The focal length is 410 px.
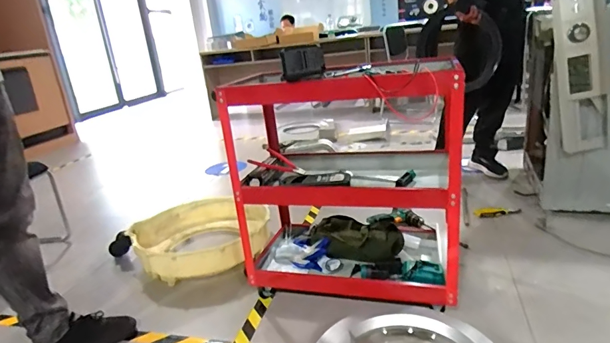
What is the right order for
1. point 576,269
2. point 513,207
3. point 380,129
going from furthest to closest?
point 380,129 > point 513,207 > point 576,269

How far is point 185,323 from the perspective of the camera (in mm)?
1299

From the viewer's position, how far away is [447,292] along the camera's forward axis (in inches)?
45.35

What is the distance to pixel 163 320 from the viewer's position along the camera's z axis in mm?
1329

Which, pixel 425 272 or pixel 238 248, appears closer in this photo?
pixel 425 272

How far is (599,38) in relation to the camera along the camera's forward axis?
1.378 metres

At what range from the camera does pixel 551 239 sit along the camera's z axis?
1.520 meters

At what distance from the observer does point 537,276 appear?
132.6cm

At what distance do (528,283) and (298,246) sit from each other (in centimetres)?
75.8

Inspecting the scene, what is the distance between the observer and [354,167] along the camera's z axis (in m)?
1.501

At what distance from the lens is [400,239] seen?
1.344 m

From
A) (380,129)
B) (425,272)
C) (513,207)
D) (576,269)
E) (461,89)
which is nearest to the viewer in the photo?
(461,89)

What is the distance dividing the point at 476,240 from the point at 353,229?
524 mm

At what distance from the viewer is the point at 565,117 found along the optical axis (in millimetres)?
1511

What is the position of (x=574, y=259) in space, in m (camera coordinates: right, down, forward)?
(0.921, 0.301, 1.402)

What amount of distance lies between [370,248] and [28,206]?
39.03 inches

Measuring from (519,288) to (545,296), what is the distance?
71 mm

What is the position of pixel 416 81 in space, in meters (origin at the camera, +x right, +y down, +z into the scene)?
(0.250, -0.201, 0.914)

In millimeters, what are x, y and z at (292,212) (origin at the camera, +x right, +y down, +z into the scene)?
(-57, 190, 1906)

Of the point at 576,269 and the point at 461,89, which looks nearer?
the point at 461,89

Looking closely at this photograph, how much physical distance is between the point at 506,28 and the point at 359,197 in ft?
4.475

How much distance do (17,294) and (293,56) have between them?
100.2cm
